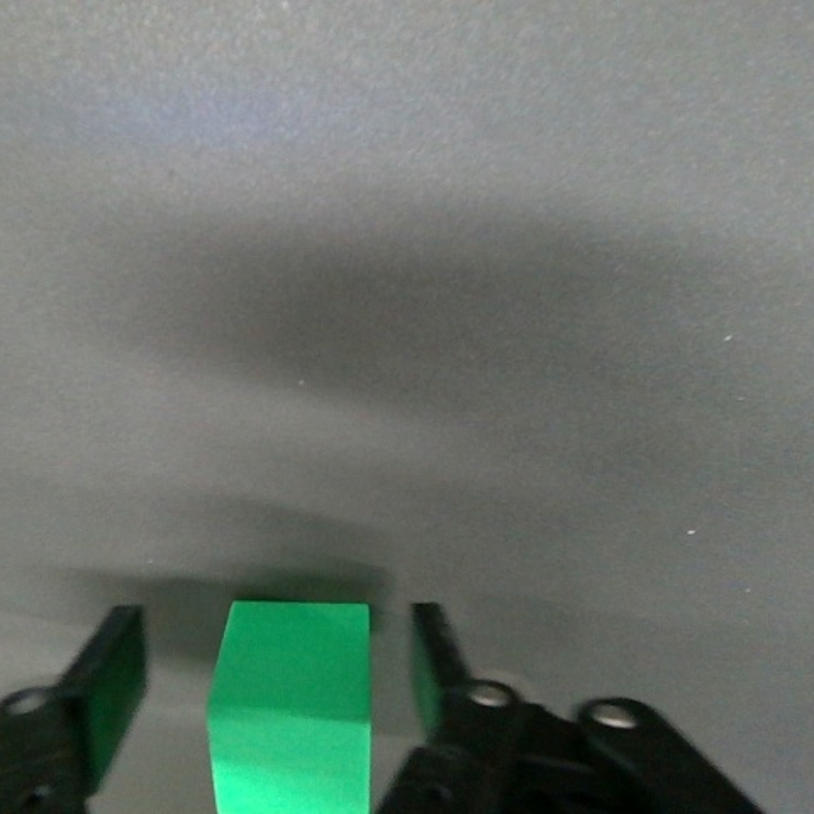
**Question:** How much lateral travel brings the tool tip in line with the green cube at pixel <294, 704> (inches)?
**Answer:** Right: 0.2 in

